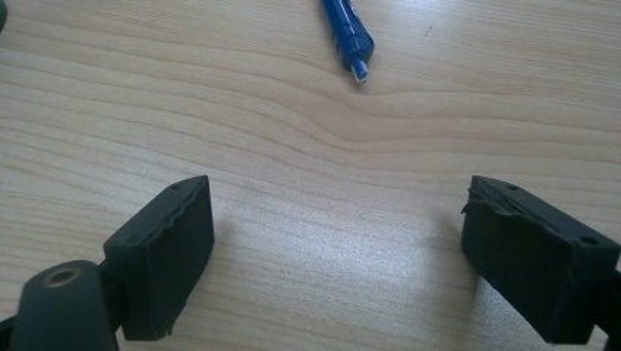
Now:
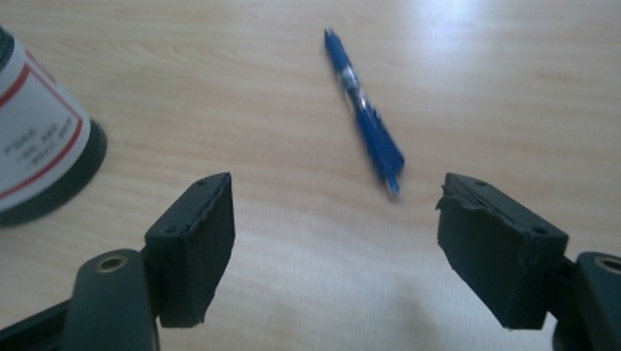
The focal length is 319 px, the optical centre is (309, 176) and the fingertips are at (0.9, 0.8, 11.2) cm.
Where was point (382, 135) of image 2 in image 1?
[352, 21]
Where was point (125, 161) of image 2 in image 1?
[31, 35]
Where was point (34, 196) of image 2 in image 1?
out of view
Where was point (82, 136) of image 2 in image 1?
out of view
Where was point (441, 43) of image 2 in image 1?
out of view
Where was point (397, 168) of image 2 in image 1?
[365, 54]
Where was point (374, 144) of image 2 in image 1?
[340, 24]
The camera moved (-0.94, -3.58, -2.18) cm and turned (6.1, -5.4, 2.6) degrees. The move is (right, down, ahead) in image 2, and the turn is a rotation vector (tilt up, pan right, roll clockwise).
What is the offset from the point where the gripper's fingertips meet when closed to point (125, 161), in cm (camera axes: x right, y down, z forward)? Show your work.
Match in image 1: (31, 35)
Lens distortion: small
Corrected for the turn = (31, 35) rotated by (-6.1, 5.4, -2.6) degrees = (84, 93)
Parallax in y = 93 - 161 = -68 px
Pixels from centre = 93 - 176 = -83 px
Depth = (focal length · move down - pixels from centre · move ahead) / parallax = (319 · (-3.58) - (-83) · (-2.18)) / (-68) = (-1142.02 - 180.94) / (-68) = -1322.96 / (-68) = 19.5 cm
Right of the camera = (x - centre x) · depth / focal length = (125 - 309) · 19.5 / 319 = -11.2 cm
Down from the camera = (y - centre y) · depth / focal length = (161 - 176) · 19.5 / 319 = -0.9 cm
From the fingertips = (right, down, depth) - fingertips = (-11.2, -0.9, 19.5) - (0.9, 0.8, 11.2) = (-12.1, -1.7, 8.3) cm
Between the fingers? no
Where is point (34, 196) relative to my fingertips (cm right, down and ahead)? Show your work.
Match in image 1: out of view, so can't triangulate
Estimated depth ≈ 16.2 cm
Right of the camera ≈ -14.1 cm
Down from the camera ≈ 1.1 cm
From the fingertips = (right, down, depth) - fingertips = (-14.1, 1.1, 16.2) - (0.9, 0.8, 11.2) = (-15.0, 0.3, 5.0) cm
Between the fingers? no
